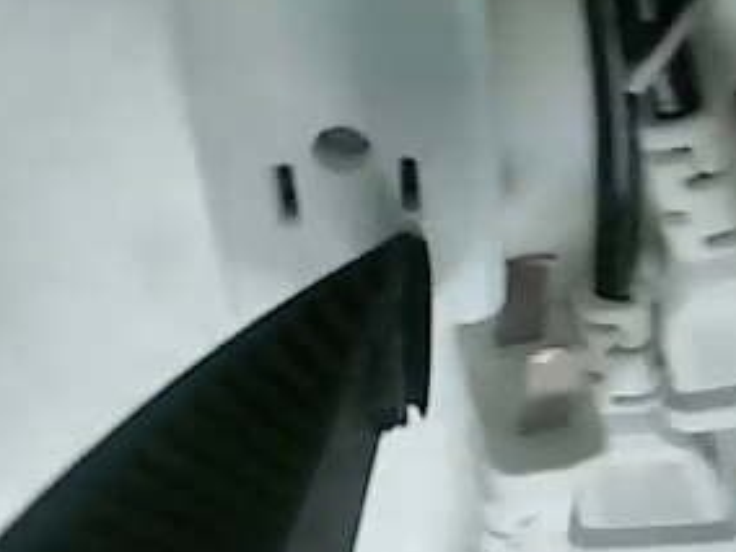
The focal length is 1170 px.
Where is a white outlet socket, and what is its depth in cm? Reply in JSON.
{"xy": [335, 71], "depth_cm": 10.8}
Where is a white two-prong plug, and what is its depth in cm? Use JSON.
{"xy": [680, 478], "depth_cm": 14.1}
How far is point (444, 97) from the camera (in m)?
0.109
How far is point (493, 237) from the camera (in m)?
0.120
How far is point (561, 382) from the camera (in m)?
0.137
